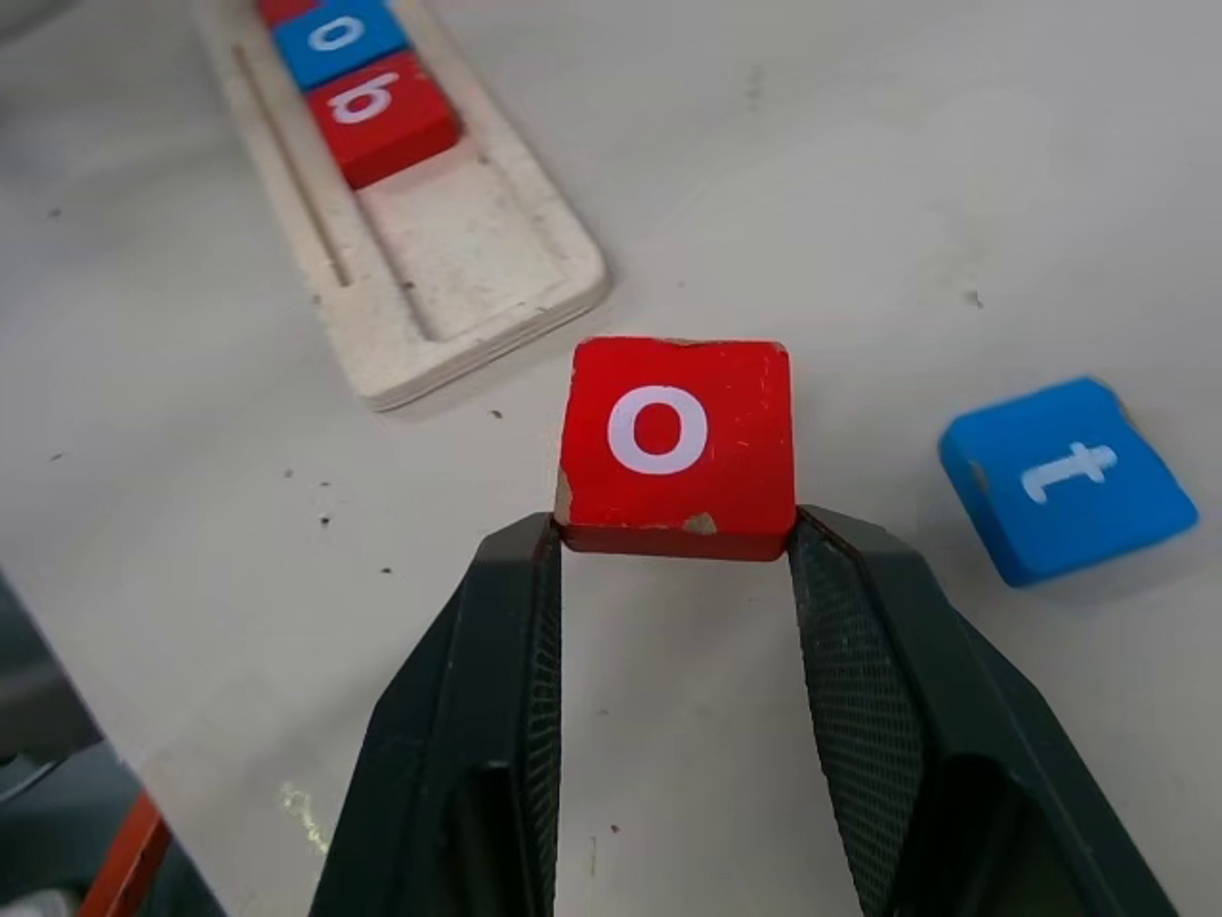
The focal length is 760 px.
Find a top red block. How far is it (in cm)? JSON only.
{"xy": [676, 447], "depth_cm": 10.0}
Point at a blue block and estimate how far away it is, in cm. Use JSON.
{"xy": [1062, 488], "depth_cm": 13.2}
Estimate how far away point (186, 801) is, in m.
0.14
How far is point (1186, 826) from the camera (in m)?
0.12
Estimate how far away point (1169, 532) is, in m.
0.13
